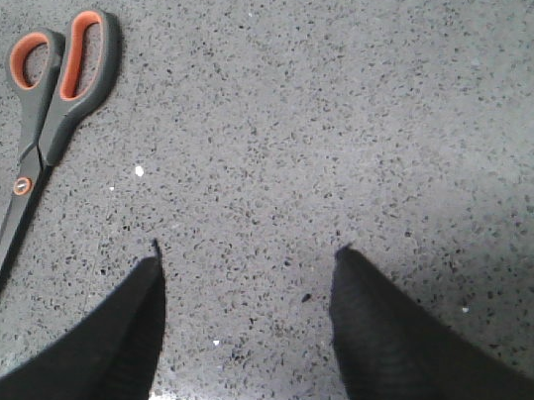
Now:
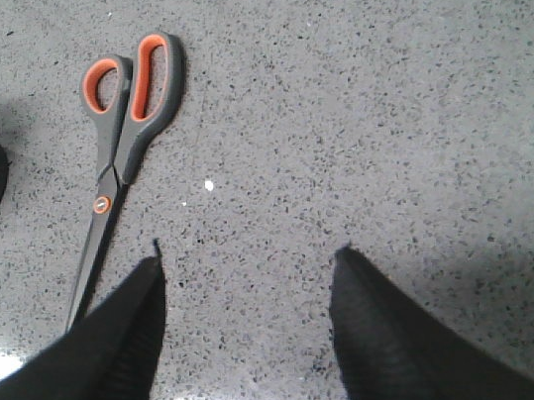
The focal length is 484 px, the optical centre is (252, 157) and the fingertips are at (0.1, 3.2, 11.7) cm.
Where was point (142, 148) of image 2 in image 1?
[70, 129]
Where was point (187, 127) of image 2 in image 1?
[120, 109]
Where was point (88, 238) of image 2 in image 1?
[5, 220]
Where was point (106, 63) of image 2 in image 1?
[36, 37]
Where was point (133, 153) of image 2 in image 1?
[59, 134]
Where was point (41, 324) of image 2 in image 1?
out of view
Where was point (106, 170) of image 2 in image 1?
[29, 150]
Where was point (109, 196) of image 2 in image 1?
[31, 177]
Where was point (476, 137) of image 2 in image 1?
[401, 136]
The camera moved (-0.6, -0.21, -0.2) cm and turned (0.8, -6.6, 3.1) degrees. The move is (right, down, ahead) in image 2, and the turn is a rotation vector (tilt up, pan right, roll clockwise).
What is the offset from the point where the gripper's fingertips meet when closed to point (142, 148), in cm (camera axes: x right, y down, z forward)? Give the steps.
Same point in image 1: (70, 129)
Lens distortion: small, but the parallax is too slight for a reliable depth
Depth by eye ≈ 30.2 cm
Right of the camera = (x - centre x) * depth / focal length = (142 - 252) * 30.2 / 484 = -6.9 cm
Down from the camera = (y - centre y) * depth / focal length = (148 - 157) * 30.2 / 484 = -0.6 cm
From the fingertips = (right, down, depth) - fingertips = (-6.9, -0.6, 30.2) - (0.1, 3.2, 11.7) = (-7.0, -3.8, 18.5) cm
Between the fingers? no
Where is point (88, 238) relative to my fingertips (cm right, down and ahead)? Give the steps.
Same point in image 1: (5, 220)
Lens distortion: small, but the parallax is too slight for a reliable depth
Depth by eye ≈ 28.9 cm
Right of the camera = (x - centre x) * depth / focal length = (88 - 252) * 28.9 / 484 = -9.8 cm
Down from the camera = (y - centre y) * depth / focal length = (238 - 157) * 28.9 / 484 = 4.8 cm
From the fingertips = (right, down, depth) - fingertips = (-9.8, 4.8, 28.9) - (0.1, 3.2, 11.7) = (-9.9, 1.6, 17.2) cm
Between the fingers? no
